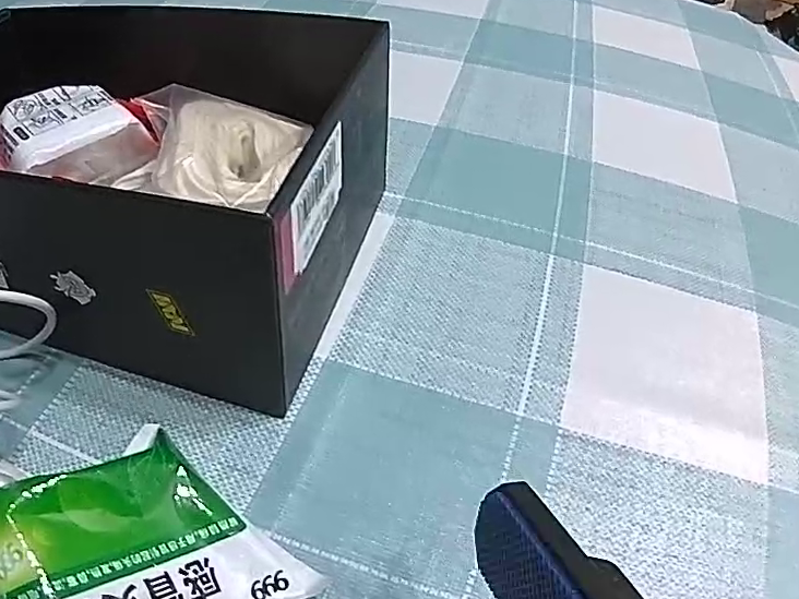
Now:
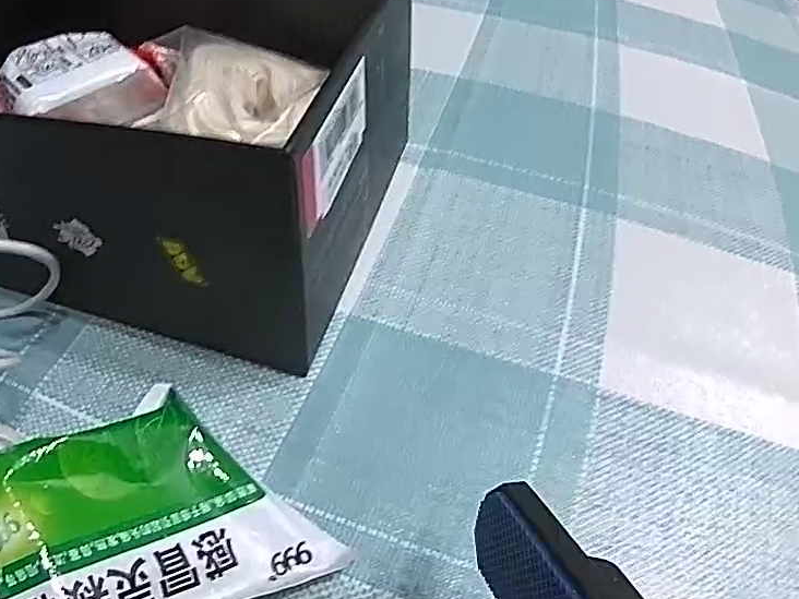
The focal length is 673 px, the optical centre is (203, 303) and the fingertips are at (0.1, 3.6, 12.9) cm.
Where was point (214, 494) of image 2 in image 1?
[199, 526]
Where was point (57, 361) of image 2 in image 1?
[52, 402]
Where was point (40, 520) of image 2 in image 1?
[41, 550]
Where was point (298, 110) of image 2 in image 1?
[279, 173]
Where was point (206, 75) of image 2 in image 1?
[194, 135]
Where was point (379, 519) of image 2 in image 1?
[351, 550]
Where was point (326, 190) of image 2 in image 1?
[303, 249]
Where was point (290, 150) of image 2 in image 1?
[270, 214]
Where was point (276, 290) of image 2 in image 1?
[256, 341]
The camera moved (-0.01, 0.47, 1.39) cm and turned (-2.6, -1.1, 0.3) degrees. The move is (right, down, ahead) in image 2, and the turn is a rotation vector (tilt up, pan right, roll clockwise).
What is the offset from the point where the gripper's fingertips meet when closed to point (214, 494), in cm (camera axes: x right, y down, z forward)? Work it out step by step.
In image 1: (199, 526)
Lens distortion: small
Without the rotation = (199, 526) rotated by (2.6, 1.1, -0.3) degrees = (213, 493)
Parallax in x = 213 - 214 = -1 px, too small to triangulate
Depth ~ 14.4 cm
Right of the camera = (x - centre x) * depth / focal length = (214 - 203) * 14.4 / 673 = 0.2 cm
Down from the camera = (y - centre y) * depth / focal length = (494 - 303) * 14.4 / 673 = 4.1 cm
From the fingertips = (right, down, depth) - fingertips = (0.2, 4.1, 14.4) - (0.1, 3.6, 12.9) = (0.1, 0.5, 1.5) cm
If I closed now, would that point be between the fingertips? maybe
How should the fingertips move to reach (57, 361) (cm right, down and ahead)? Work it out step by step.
In image 1: (52, 402)
Lens distortion: too large to triangulate
Depth ~ 19.8 cm
Right of the camera = (x - centre x) * depth / focal length = (57 - 203) * 19.8 / 673 = -4.3 cm
Down from the camera = (y - centre y) * depth / focal length = (361 - 303) * 19.8 / 673 = 1.7 cm
From the fingertips = (right, down, depth) - fingertips = (-4.3, 1.7, 19.8) - (0.1, 3.6, 12.9) = (-4.4, -1.9, 6.9) cm
If I closed now, would that point be between the fingertips? no
